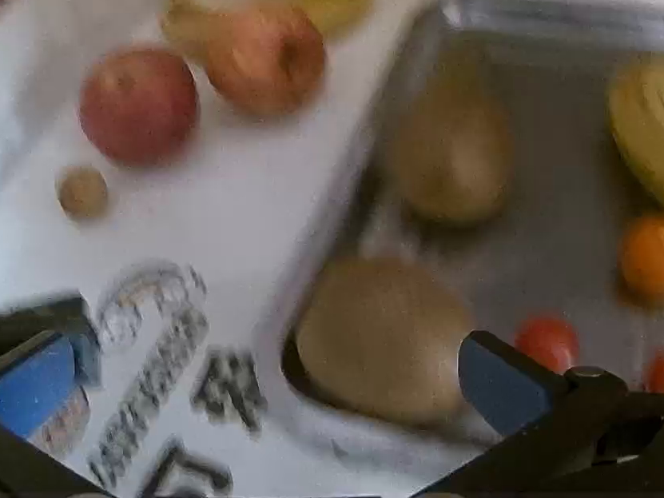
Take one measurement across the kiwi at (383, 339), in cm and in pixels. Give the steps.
Physical size ≈ 5.9 cm
Endpoints: (376, 417), (391, 258)
Size in pixels = √((391 - 376)² + (417 - 258)²) = 160 px
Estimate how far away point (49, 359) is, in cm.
10.9
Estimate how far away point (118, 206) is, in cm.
32.6
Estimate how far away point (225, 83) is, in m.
0.317
